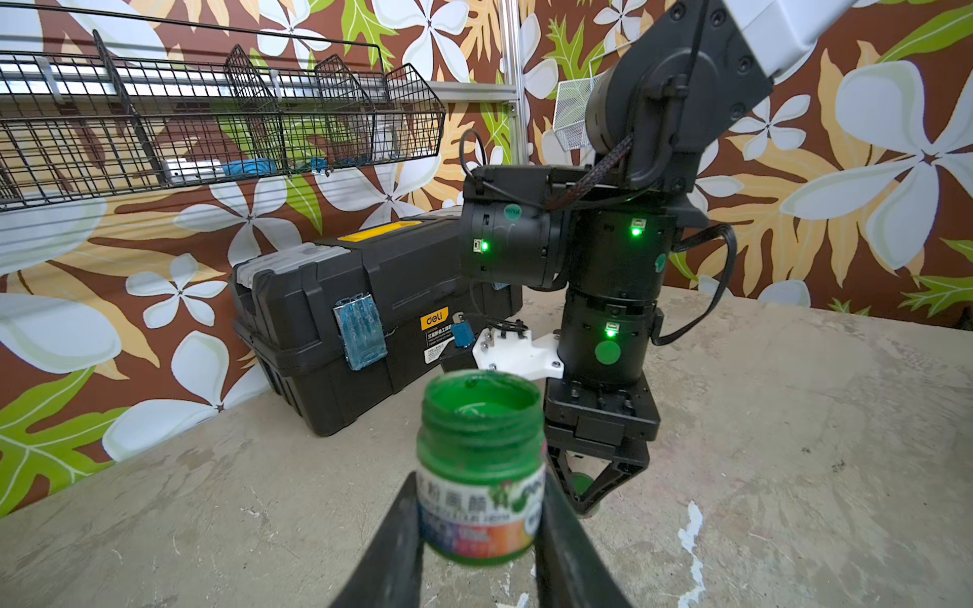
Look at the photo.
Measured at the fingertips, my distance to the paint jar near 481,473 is 31 millimeters.
